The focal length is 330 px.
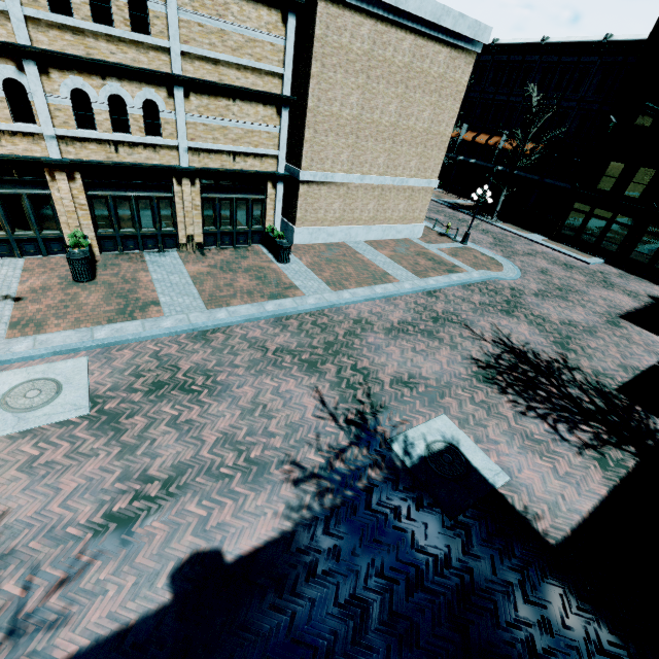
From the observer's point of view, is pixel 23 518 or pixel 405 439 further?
pixel 405 439

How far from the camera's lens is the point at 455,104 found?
17.5m

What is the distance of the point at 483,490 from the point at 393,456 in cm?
201

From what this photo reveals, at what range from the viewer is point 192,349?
9.44 metres

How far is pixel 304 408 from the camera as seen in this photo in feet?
27.2

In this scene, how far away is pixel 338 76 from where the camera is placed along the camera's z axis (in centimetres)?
1380

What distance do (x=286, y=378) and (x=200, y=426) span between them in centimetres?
255

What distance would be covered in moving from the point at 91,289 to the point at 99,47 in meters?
7.28

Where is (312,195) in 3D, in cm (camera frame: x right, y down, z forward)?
(-83, -660, 1619)

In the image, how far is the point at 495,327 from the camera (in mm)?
13367

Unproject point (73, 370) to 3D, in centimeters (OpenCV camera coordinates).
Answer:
(-630, 100, 812)

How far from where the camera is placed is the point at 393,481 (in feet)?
23.1

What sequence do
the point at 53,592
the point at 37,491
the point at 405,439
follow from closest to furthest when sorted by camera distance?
the point at 53,592 < the point at 37,491 < the point at 405,439

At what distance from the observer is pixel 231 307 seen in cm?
1129

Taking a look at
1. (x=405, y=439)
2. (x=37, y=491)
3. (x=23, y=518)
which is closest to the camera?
(x=23, y=518)

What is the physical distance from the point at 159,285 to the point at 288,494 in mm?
8837

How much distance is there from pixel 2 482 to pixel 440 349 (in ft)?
37.1

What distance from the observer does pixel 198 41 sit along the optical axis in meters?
11.0

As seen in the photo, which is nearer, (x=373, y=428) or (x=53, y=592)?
(x=53, y=592)

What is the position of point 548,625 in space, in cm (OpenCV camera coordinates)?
(356, 481, 536)

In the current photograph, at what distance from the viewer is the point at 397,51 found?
1450 centimetres

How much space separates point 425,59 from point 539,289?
41.5ft

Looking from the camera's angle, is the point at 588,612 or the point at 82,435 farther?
the point at 82,435
